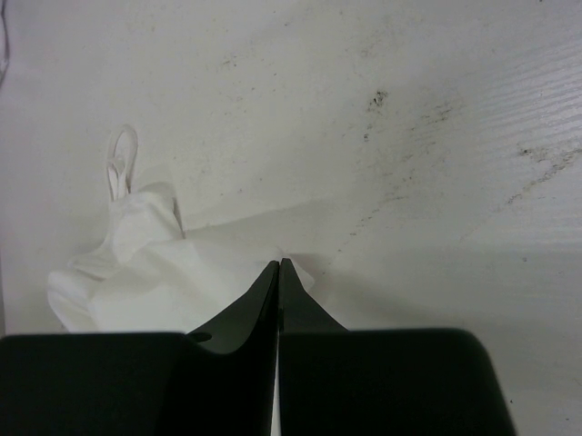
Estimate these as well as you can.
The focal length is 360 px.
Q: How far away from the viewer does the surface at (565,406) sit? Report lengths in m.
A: 0.131
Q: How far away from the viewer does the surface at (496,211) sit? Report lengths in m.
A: 0.142
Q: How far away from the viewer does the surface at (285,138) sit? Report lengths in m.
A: 0.207
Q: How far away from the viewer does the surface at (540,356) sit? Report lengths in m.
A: 0.135
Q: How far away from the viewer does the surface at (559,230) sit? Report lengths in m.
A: 0.129
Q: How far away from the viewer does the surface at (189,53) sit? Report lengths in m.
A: 0.260
